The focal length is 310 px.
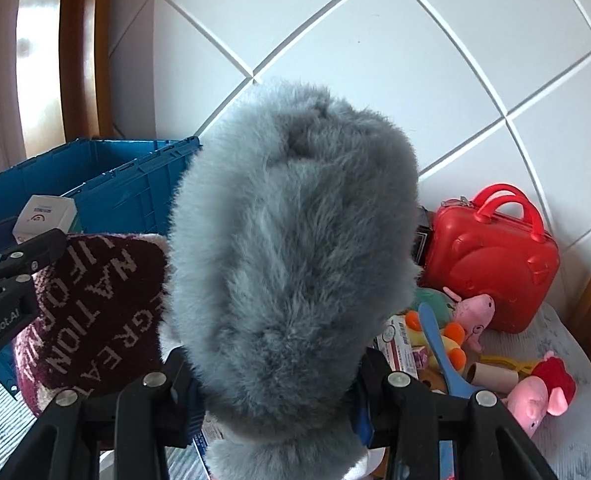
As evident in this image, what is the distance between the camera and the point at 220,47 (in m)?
0.625

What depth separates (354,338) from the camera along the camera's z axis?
7.8 centimetres

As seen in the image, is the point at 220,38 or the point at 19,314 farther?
the point at 220,38

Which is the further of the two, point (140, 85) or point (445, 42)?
point (140, 85)

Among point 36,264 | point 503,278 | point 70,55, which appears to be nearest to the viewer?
point 36,264

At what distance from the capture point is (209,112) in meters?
0.715

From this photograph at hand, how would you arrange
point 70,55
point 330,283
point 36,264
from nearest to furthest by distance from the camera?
point 330,283, point 36,264, point 70,55

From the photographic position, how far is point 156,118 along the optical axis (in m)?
0.753

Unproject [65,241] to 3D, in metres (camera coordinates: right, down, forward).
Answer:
(-0.140, 0.001, 0.147)

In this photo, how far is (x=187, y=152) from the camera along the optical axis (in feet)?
1.885

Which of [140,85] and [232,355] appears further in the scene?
[140,85]

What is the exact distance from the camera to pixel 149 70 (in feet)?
2.245

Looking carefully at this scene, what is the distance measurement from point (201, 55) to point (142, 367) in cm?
73.1

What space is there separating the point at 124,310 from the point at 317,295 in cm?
16.9

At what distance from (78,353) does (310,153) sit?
0.636 feet

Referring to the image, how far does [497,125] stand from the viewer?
0.550m

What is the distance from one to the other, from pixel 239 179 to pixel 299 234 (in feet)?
0.067

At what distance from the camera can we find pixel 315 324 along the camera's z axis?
0.073m

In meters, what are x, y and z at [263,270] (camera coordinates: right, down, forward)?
(-0.008, 0.007, 0.072)

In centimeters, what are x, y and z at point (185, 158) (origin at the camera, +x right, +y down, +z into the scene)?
(-21.9, -16.4, 56.8)

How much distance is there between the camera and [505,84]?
498 mm

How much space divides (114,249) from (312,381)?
0.169m
